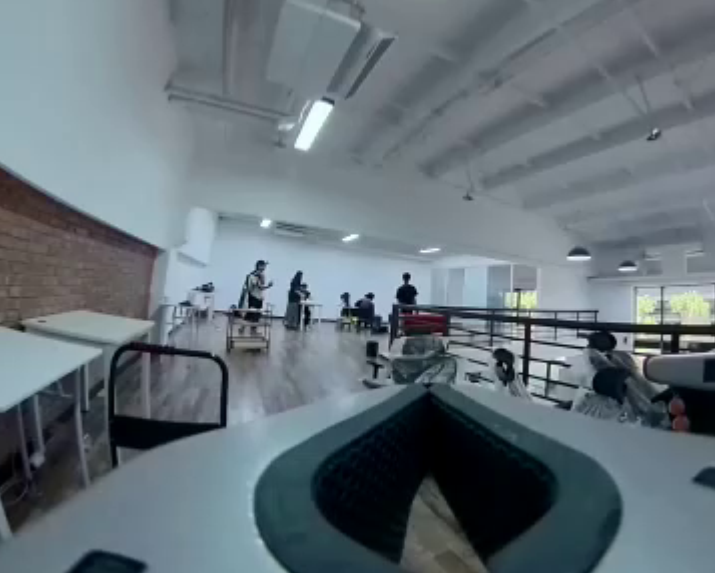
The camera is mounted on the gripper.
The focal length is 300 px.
**Question:** How big is the depth gap between the spot at pixel (x=509, y=177) and the spot at pixel (x=309, y=133)? Give it in centimetres.
**Answer:** 132 cm

**Question:** How far is the spot at pixel (x=295, y=123) from me, looking through this camera? Give it in centimetres.
**Answer:** 281 cm

**Question:** Is the distance from the camera to the spot at pixel (x=497, y=75) smaller than the distance from the camera to the spot at pixel (x=405, y=71)? Write 1 for yes and 0 for no.
**Answer:** 1

**Question:** Find the distance between the spot at pixel (x=563, y=89) and the camera. Give it in centimetres.
**Answer:** 242 cm

**Question:** distance camera the cart handle at (x=169, y=391)
Give it in centimetres.
**Answer:** 276 cm

